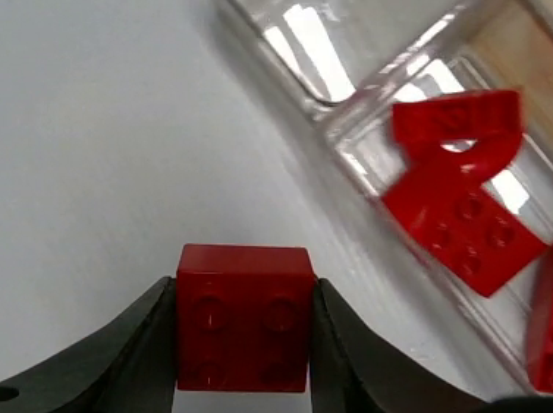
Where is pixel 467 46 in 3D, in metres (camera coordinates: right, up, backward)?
(0.081, 0.068, -0.245)

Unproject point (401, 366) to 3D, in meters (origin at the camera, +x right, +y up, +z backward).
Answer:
(0.020, -0.025, -0.090)

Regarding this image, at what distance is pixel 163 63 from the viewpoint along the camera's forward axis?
9.96 inches

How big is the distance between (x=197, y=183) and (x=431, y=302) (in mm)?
114

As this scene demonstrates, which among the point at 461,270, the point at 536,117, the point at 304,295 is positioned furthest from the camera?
the point at 536,117

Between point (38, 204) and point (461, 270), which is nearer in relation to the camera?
point (461, 270)

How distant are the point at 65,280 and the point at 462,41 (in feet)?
0.66

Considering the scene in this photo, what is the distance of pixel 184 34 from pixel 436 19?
109mm

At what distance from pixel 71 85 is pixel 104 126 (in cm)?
2.4

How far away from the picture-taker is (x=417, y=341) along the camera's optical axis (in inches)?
9.72

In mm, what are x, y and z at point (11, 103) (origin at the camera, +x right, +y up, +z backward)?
(-118, 46, -255)

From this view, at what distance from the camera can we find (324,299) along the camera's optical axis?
0.417 feet

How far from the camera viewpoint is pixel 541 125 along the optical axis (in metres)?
0.24

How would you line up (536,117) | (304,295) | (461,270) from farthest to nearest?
(536,117)
(461,270)
(304,295)

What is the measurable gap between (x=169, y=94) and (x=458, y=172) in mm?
126

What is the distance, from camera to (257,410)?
0.815 ft

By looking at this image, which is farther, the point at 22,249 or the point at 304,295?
the point at 22,249

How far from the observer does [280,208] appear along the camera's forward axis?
0.820 ft

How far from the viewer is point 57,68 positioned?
25.5 centimetres

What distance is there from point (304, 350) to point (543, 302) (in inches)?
5.62

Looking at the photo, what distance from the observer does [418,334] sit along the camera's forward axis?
0.810ft

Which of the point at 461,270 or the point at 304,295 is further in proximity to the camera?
the point at 461,270

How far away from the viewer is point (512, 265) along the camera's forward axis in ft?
0.72
